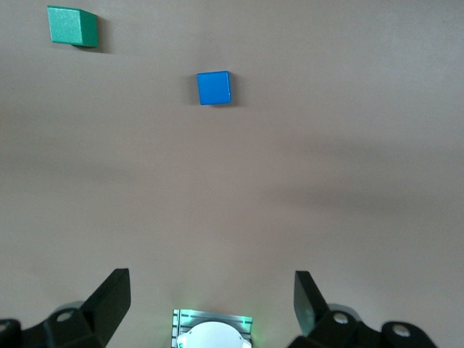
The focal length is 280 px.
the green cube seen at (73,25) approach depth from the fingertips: 287 millimeters
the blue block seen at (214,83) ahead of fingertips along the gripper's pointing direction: 303 millimeters
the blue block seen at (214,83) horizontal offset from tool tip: left by 16 millimeters
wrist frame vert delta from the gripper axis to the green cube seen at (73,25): up by 253 millimeters
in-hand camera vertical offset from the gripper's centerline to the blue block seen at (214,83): up by 172 millimeters
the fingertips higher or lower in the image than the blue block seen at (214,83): lower
